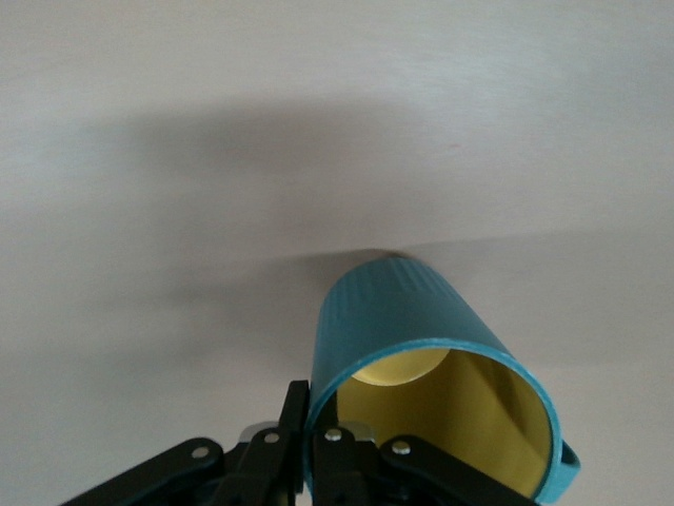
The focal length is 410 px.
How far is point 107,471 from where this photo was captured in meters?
0.30

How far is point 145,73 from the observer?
20.7 cm

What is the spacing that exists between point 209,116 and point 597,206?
21.4cm

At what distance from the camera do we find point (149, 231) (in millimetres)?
234

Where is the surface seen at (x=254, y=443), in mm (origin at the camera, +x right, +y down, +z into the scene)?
(-24, 53, 115)

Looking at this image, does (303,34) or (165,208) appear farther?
(165,208)

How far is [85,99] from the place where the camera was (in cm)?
21.2

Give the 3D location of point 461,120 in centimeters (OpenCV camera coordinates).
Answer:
(6.3, -6.9, 20.9)

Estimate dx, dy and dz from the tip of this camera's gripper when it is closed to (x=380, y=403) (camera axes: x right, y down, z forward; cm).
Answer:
(3.4, 2.5, 6.8)

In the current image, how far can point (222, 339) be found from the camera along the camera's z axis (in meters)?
0.26

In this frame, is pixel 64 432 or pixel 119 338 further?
pixel 64 432

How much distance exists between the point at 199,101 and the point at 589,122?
20.1 cm

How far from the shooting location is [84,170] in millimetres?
224

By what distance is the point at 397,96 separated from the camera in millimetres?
206

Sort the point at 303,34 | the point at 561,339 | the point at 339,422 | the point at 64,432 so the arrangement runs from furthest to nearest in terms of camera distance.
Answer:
the point at 64,432, the point at 561,339, the point at 303,34, the point at 339,422

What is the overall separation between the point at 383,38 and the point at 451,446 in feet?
0.65

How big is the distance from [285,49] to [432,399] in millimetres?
198

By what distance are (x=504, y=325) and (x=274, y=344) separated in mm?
142

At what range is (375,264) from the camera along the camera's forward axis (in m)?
0.23

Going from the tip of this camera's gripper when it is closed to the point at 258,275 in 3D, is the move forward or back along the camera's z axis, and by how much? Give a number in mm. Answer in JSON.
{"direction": "forward", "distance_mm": 77}

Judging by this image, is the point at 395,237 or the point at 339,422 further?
the point at 395,237

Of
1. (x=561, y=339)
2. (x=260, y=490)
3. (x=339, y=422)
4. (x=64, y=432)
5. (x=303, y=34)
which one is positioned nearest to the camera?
(x=260, y=490)

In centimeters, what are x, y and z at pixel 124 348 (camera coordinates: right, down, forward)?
(-13.8, 6.0, 26.1)

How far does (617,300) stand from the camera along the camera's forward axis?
9.38 inches

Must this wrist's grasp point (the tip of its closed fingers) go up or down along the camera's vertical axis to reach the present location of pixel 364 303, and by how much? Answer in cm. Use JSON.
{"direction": "up", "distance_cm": 4.0}

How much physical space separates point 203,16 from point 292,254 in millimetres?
129

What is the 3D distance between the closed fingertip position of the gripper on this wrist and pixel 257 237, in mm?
105
